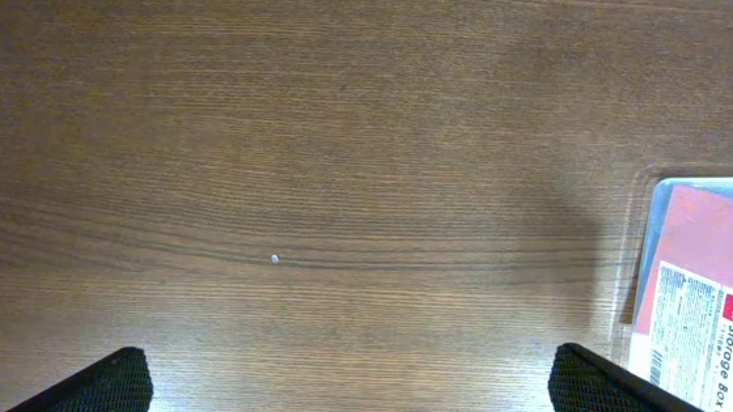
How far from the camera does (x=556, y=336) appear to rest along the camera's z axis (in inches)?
11.14

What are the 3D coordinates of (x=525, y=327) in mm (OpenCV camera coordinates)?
(105, 81, 282)

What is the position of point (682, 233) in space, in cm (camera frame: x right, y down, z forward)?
(20.2, 1.8, 27.4)

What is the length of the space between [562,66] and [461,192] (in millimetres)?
97

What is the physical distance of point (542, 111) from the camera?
26.4cm

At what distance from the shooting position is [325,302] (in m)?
0.276

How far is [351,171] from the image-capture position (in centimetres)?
26.6

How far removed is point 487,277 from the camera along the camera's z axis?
0.908 ft

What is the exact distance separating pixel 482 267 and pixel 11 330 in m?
0.315

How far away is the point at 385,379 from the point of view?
0.284m

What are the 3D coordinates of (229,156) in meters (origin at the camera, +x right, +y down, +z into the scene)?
(-0.085, -0.031, 0.263)

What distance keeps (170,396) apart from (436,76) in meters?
0.274

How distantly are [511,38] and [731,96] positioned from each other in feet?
0.461

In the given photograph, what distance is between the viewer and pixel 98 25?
0.824 feet

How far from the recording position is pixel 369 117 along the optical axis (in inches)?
10.31

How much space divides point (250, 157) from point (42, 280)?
0.529 ft

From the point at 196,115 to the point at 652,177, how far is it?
0.287 metres

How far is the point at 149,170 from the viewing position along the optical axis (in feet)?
0.861
